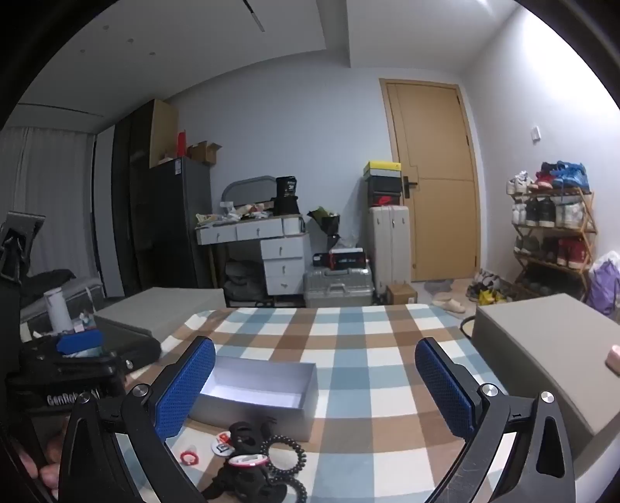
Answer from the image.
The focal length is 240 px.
In this image, which is closer: the surface at (x=466, y=383) or the surface at (x=303, y=327)?
The surface at (x=466, y=383)
which one is more distant the surface at (x=302, y=98) or the surface at (x=303, y=353)
The surface at (x=302, y=98)
What's the distance from my viewpoint to the surface at (x=341, y=431)?
About 25.2 centimeters
